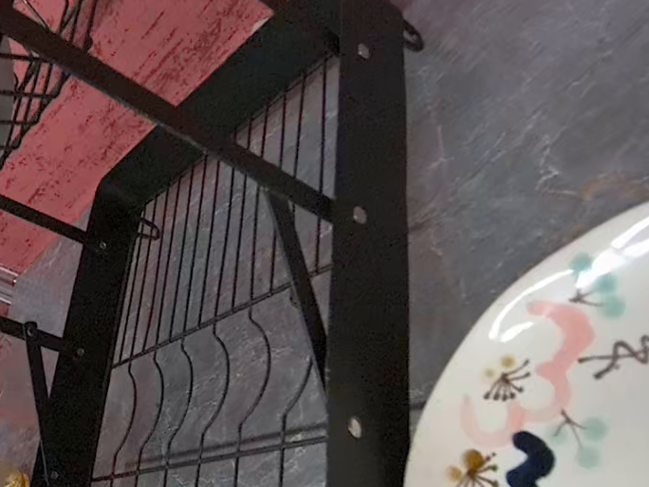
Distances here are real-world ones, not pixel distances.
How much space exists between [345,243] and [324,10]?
15.8cm

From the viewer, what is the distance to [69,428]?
450mm

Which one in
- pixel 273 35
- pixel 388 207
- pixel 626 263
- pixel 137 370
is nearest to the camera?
pixel 626 263

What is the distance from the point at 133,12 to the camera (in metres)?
0.597

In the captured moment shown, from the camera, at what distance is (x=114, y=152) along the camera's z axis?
0.741 m

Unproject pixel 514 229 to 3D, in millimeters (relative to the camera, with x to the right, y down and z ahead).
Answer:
(77, -4, 333)

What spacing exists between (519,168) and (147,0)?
15.31 inches

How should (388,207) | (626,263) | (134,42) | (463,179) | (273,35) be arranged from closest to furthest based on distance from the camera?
(626,263) → (388,207) → (463,179) → (273,35) → (134,42)

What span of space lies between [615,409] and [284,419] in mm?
145

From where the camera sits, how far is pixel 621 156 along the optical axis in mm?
316

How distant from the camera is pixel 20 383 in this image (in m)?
0.715

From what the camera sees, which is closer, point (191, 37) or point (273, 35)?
point (273, 35)

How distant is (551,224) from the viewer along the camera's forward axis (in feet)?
1.057

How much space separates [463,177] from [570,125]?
4.9 cm

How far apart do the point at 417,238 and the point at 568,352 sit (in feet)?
0.370

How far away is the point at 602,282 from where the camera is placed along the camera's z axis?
0.271m

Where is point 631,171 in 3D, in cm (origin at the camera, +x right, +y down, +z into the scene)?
(11.1, -2.4, 31.0)

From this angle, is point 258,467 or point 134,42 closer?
point 258,467

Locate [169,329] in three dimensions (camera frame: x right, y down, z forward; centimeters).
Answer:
(-11.2, 5.8, 46.0)

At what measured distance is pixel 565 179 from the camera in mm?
327

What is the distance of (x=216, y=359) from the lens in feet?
1.336

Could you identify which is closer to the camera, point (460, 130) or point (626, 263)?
point (626, 263)
